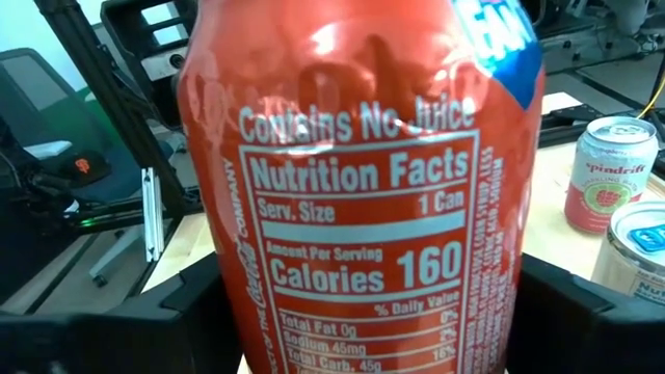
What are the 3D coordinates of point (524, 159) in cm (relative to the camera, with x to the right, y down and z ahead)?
(3.2, -0.5, 5.8)

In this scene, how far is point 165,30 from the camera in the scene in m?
0.159

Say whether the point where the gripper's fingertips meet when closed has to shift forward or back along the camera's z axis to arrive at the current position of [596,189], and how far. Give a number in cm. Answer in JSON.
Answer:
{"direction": "forward", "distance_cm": 24.6}

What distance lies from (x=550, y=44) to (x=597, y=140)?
134.09 inches

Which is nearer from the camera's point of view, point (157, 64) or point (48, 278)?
point (157, 64)

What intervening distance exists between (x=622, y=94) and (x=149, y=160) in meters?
2.839

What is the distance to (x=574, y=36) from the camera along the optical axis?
9.511ft

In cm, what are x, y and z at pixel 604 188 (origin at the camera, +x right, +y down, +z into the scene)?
(27.8, 0.2, 34.9)

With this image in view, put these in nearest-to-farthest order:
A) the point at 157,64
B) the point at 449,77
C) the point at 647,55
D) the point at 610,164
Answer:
the point at 449,77 < the point at 157,64 < the point at 610,164 < the point at 647,55

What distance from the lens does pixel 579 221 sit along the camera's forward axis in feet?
1.283

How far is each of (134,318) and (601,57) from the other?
3.652 meters

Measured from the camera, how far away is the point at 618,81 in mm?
2386

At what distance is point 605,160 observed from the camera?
1.100 ft

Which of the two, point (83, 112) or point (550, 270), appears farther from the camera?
point (83, 112)

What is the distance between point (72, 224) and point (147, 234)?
0.758 feet

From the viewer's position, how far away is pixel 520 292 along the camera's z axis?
7.6 centimetres

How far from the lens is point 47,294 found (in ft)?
5.958

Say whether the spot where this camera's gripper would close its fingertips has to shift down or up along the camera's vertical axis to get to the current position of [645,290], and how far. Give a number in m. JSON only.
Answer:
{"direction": "down", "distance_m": 0.034}

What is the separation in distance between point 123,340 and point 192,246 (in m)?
0.538

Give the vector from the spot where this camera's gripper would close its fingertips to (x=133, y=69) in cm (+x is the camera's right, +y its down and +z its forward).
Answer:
(-10.6, -7.3, 4.5)

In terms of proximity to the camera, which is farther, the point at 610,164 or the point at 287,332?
the point at 610,164

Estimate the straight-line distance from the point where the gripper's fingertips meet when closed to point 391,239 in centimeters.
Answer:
5.8

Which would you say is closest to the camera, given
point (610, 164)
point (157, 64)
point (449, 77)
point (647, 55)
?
point (449, 77)

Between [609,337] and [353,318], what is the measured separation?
43 millimetres

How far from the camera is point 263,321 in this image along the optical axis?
6.4 cm

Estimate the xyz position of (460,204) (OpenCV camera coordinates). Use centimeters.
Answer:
(1.9, 0.3, 5.3)

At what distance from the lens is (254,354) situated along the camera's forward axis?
0.231 feet
